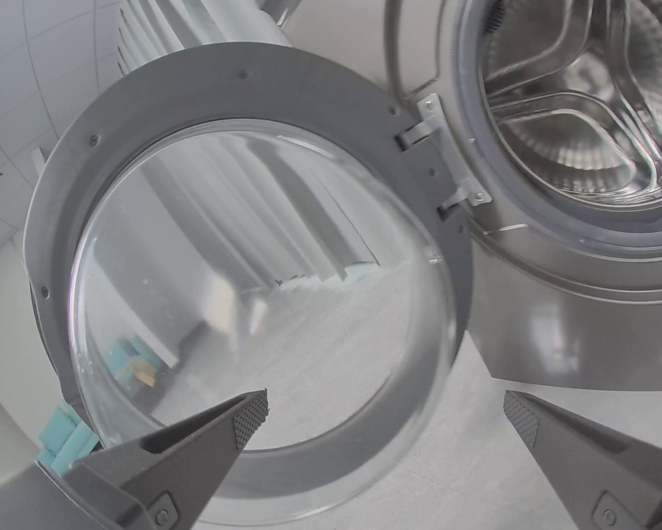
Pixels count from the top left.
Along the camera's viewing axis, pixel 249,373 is 123.8cm out.
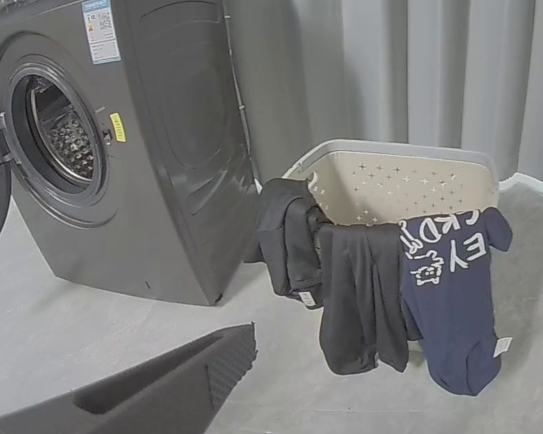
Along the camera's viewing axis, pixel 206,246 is 89.3cm out.
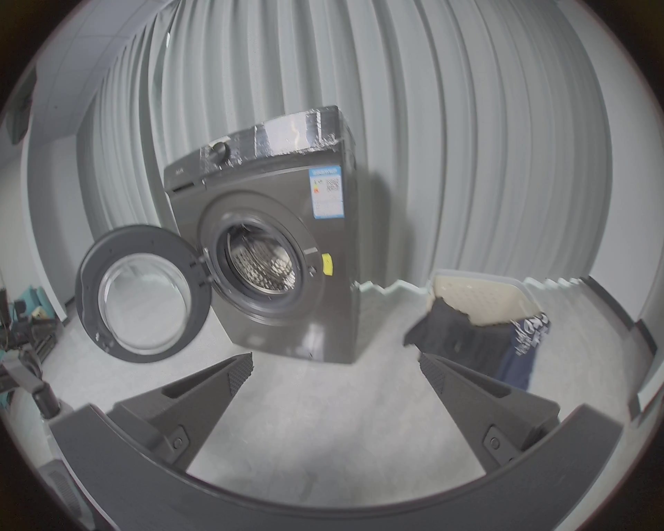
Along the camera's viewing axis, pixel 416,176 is 83.0cm out.
